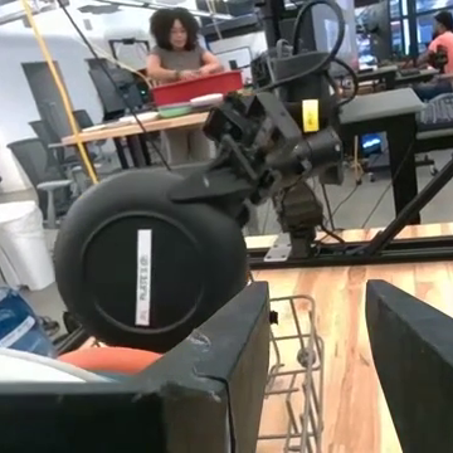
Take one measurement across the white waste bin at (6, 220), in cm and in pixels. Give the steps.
Physical size ≈ 55.0 cm
Edges: (3, 202), (22, 285)
Size in the image = √((22 - 3)² + (285 - 202)²) = 85 px
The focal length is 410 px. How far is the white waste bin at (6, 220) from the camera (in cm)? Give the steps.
Depth = focal length × physical size / size in the image = 410 × 55.0 / 85 = 265.3 cm
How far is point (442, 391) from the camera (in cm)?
6.7
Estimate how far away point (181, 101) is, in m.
2.52
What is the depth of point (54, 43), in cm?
443.1
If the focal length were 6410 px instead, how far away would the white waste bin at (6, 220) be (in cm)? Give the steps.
Depth = focal length × physical size / size in the image = 6410 × 55.0 / 85 = 4147.6 cm
